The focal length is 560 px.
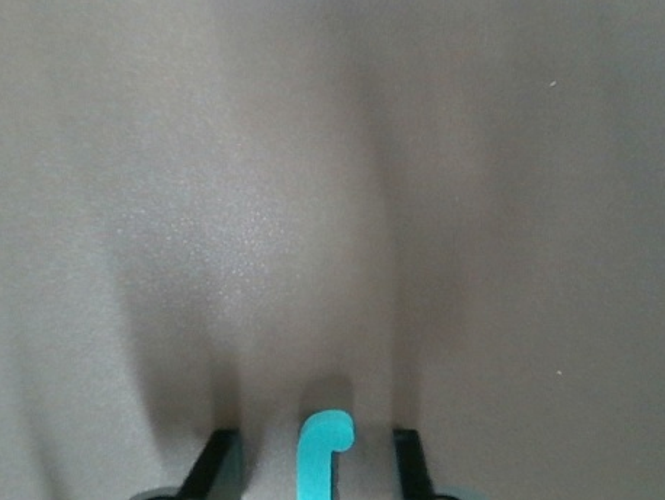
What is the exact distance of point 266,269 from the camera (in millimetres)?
149

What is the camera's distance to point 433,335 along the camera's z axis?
5.92 inches

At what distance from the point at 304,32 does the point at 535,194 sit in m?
0.072

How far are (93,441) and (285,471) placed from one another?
0.176 ft

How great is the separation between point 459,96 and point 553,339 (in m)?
0.069

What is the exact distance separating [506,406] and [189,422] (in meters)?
0.087

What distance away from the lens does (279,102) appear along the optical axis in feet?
0.471

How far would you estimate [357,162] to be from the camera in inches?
5.71

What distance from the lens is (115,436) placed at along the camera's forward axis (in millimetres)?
156

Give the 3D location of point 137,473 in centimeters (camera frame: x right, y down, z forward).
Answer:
(-5.4, 6.2, 15.8)

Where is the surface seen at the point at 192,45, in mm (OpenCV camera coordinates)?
(-35, -51, 142)

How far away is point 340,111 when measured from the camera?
0.470ft

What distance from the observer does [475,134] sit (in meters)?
0.143

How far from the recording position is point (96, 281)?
15.1cm

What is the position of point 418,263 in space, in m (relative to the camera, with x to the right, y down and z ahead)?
(0.023, 0.004, 0.148)

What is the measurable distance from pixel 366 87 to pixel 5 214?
100 millimetres

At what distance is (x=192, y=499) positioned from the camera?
124 millimetres

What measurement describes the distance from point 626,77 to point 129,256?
0.137 meters
